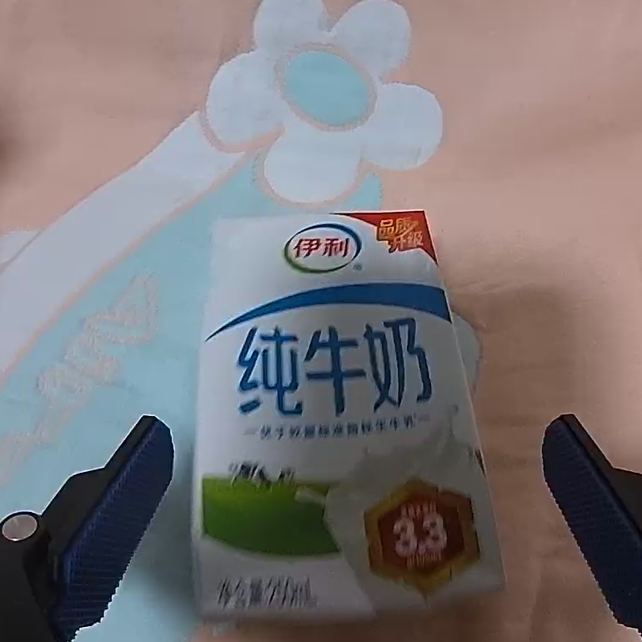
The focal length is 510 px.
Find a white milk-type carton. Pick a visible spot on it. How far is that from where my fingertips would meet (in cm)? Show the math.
Where the fingertips would meet: at (357, 424), depth ~ 12.9 cm
White milk-type carton: at (338, 470), depth ~ 10.6 cm
Forward = object depth - fingertip depth = 10.6 - 12.9 = -2.3 cm
Right of the fingertips ~ -0.4 cm
Down from the fingertips ~ 0.4 cm
Distance = sqrt(forward**2 + right**2 + down**2) = sqrt((-2.3)**2 + (-0.4)**2 + 0.4**2) = 2.4 cm
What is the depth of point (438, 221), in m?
0.198
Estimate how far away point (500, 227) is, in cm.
19.3
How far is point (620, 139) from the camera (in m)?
0.178
